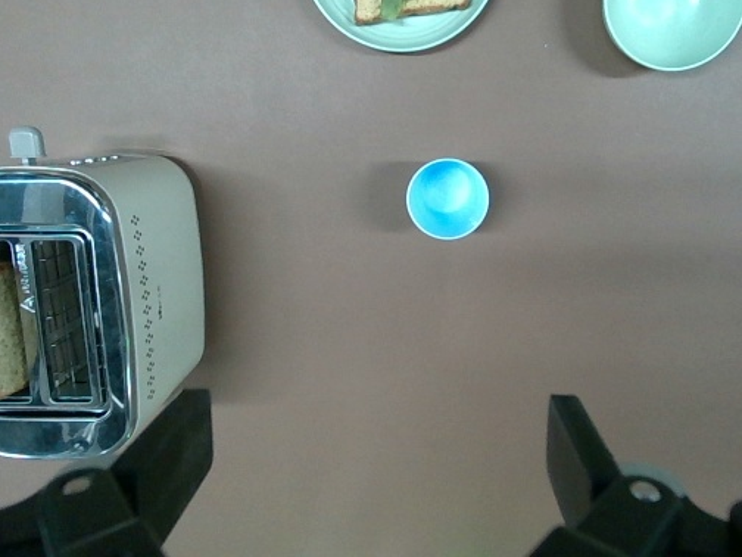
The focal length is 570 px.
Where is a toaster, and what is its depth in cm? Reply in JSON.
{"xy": [96, 233], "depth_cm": 45.0}
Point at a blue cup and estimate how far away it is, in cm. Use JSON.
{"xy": [446, 195], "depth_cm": 60.3}
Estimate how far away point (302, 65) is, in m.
0.598
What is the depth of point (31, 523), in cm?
10.0
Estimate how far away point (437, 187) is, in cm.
60.2
